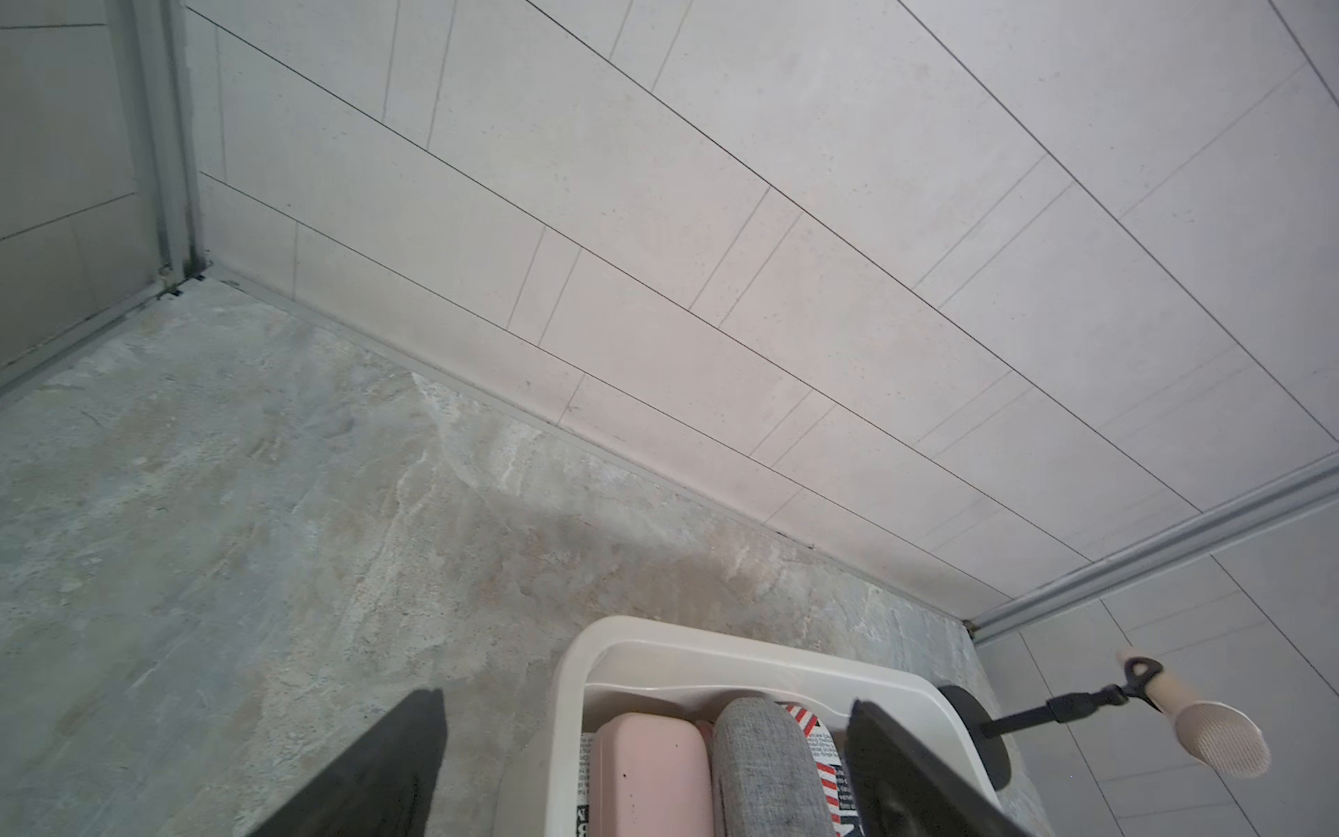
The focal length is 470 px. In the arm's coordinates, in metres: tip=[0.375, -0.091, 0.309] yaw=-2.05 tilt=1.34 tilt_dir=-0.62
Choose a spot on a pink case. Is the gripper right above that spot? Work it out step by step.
Pink case: at (648, 751)
Where the gripper would land: below the picture
Error right in the picture ≈ 0.094 m
Error up in the picture ≈ 0.044 m
Picture right, in the arm's axes = (cos(yaw), sin(yaw)) = (cos(-2.05), sin(-2.05)) = (-0.461, -0.887)
Picture up, in the arm's axes = (-sin(yaw), cos(yaw)) = (0.887, -0.461)
Move = error right · picture right + error up · picture up = 0.094 · (-0.461, -0.887) + 0.044 · (0.887, -0.461) = (-0.004, -0.104) m
New position = tip + move = (0.375, -0.091) + (-0.004, -0.104) = (0.371, -0.195) m
Length of the move = √((-0.004)² + (-0.104)²) = 0.104 m
Lined up (within 0.02 m)? 0.104 ≥ 0.02, so no
